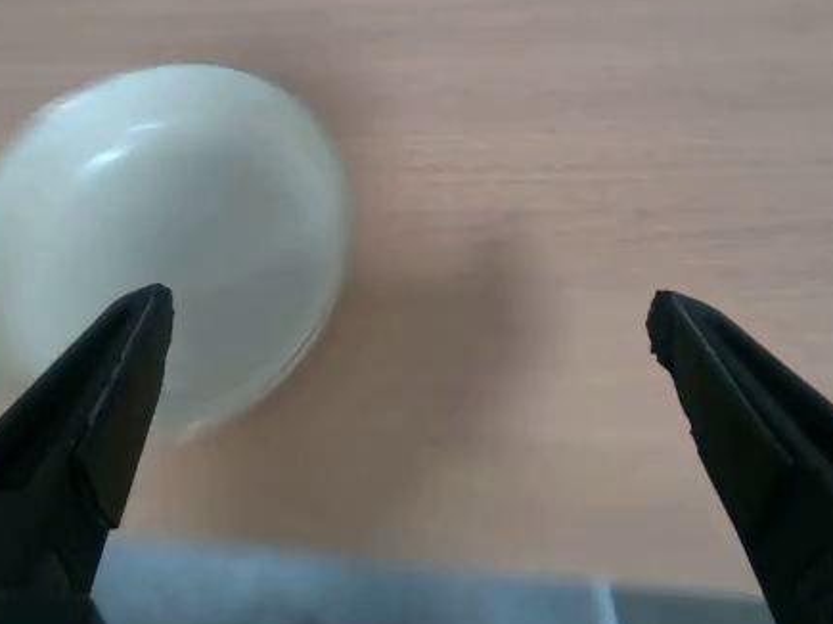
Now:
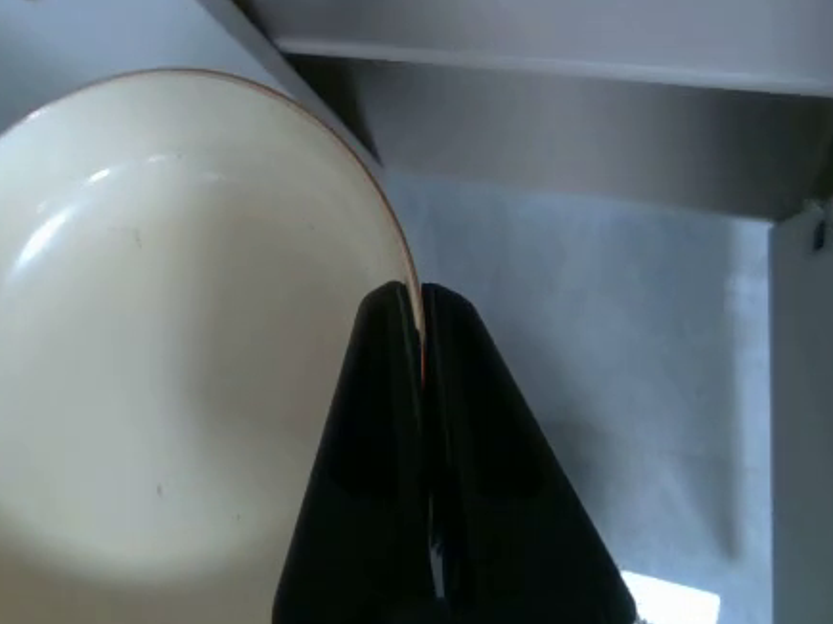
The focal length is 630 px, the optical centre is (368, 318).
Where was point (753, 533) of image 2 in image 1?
out of view
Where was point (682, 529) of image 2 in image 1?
out of view
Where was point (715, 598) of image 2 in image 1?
out of view
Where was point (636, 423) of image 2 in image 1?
out of view
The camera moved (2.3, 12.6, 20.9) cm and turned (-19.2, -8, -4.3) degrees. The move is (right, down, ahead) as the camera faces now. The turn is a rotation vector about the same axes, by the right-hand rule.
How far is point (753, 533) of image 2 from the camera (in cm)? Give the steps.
Same point in image 1: out of view, so can't triangulate
Depth ≈ 68.2 cm
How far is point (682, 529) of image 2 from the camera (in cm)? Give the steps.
Same point in image 1: out of view, so can't triangulate
Depth ≈ 70.3 cm
